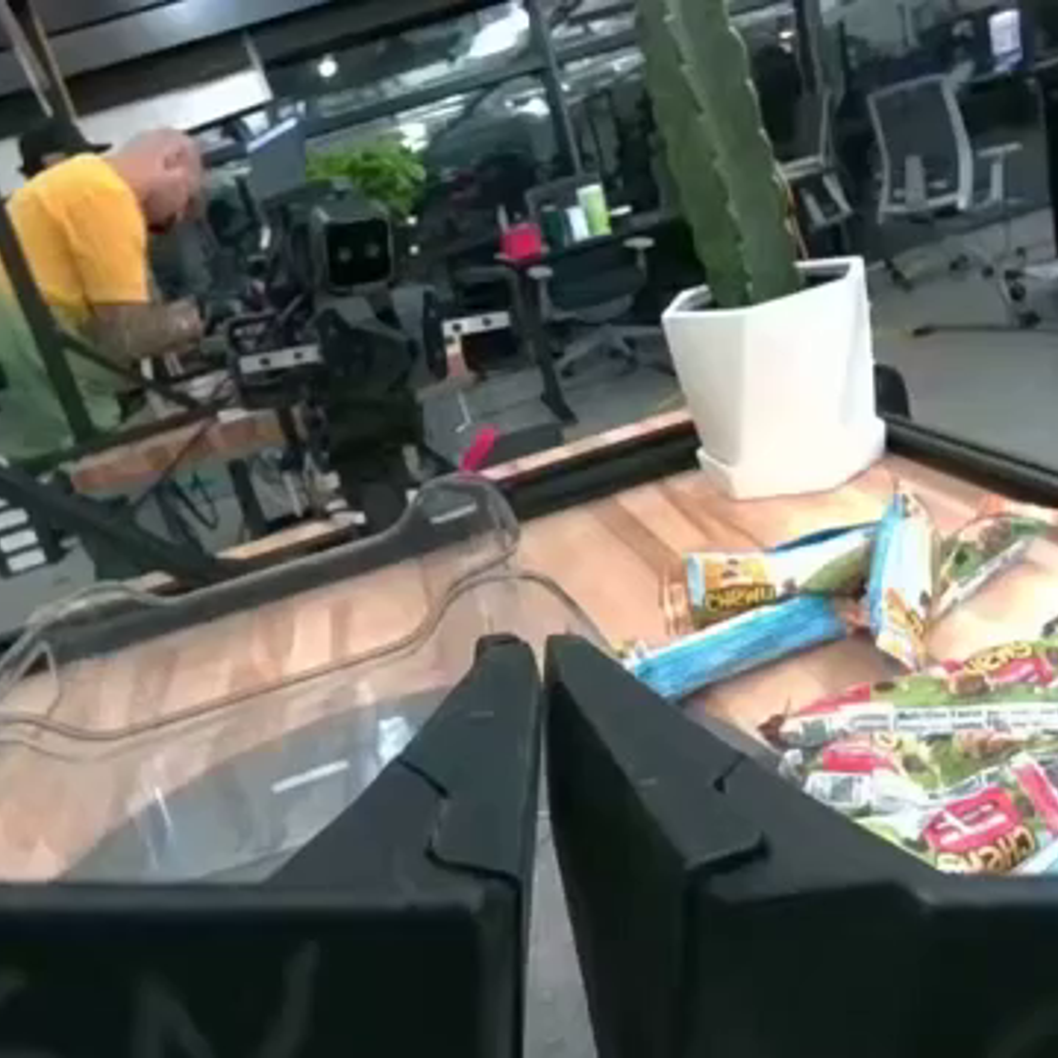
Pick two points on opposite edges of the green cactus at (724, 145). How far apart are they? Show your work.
Physical size ≈ 6.4 cm
Opposite edges: (669, 160), (766, 134)
Size in the image = √((766 − 669)² + (160 − 134)²) = 100 px
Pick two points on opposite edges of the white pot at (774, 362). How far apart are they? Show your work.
Physical size ≈ 13.3 cm
Opposite edges: (765, 304), (810, 490)
Size in the image = √((810 − 765)² + (490 − 304)²) = 191 px
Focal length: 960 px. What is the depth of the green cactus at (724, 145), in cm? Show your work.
Distance = focal length × physical size / size in the image = 960 × 6.4 / 100 = 61.4 cm
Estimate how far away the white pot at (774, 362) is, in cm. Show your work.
Distance = focal length × physical size / size in the image = 960 × 13.3 / 191 = 66.8 cm
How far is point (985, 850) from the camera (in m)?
0.296
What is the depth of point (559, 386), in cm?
479.5
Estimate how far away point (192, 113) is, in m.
4.629
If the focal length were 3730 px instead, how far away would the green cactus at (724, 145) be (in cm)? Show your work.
Distance = focal length × physical size / size in the image = 3730 × 6.4 / 100 = 238.7 cm
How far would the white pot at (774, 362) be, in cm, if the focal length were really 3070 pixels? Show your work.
Distance = focal length × physical size / size in the image = 3070 × 13.3 / 191 = 213.8 cm
